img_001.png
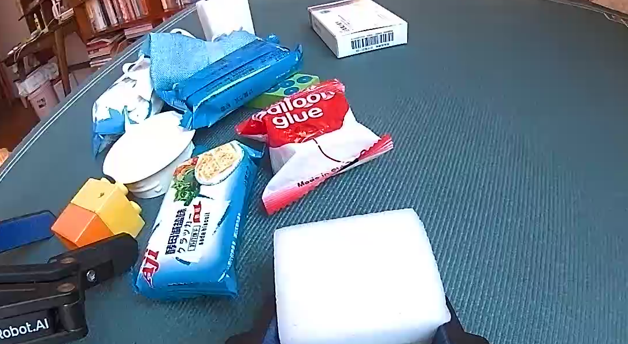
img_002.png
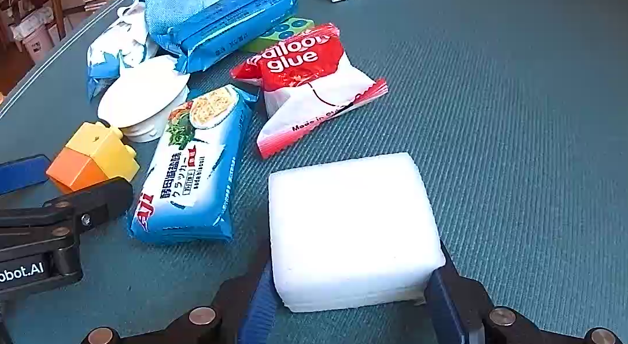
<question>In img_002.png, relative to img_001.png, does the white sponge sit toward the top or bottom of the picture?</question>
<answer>Top</answer>
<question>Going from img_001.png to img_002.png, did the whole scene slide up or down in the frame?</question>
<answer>Up</answer>
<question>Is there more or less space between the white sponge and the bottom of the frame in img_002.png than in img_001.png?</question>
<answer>More</answer>
